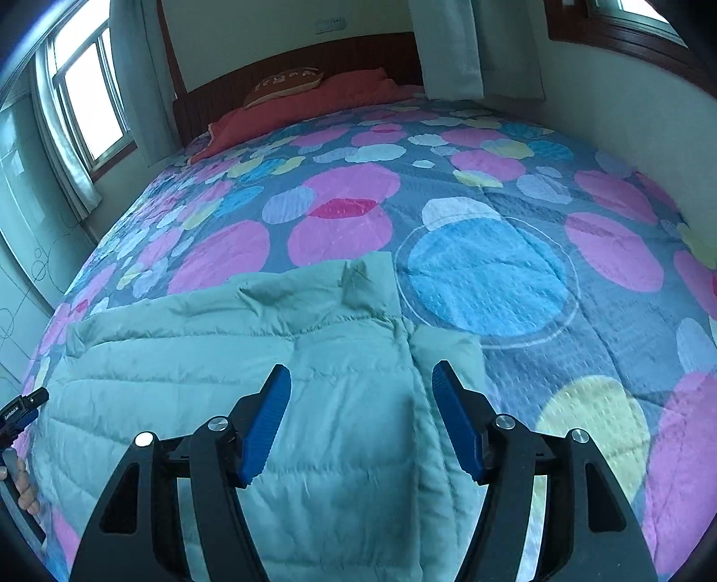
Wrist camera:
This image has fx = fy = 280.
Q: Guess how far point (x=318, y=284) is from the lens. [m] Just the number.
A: 0.209
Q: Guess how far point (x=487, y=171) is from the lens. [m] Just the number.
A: 0.339
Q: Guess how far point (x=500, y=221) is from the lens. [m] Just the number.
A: 0.256
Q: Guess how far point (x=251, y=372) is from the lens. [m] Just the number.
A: 0.170
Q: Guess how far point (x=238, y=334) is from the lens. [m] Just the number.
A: 0.198
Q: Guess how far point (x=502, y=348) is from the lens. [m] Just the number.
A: 0.168
